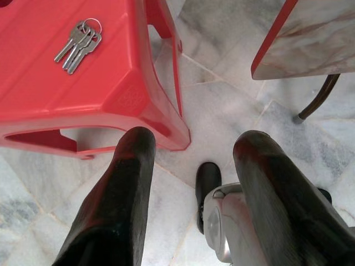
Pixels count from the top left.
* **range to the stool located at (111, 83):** 22 centimetres
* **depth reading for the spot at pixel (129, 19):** 23 centimetres
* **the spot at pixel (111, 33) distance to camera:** 22 centimetres
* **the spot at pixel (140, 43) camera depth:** 24 centimetres
